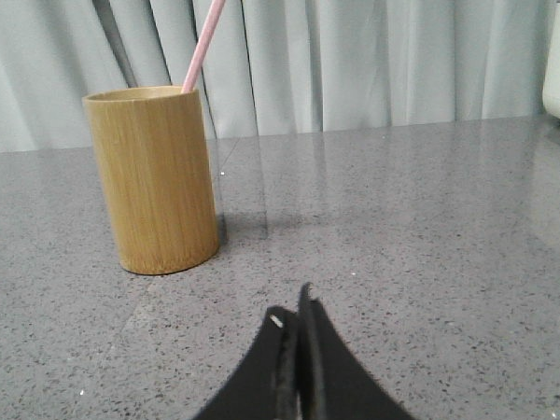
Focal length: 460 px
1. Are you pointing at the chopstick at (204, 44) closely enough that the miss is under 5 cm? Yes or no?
no
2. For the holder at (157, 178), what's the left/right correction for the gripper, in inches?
That's 3.8 in left.
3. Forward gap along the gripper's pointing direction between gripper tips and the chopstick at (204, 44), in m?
0.245 m from the fingertips.
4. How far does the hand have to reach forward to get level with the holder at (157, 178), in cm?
Around 21.2 cm to go.
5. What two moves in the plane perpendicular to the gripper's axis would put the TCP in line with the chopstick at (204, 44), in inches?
Move 2.5 in left and 2.7 in up.
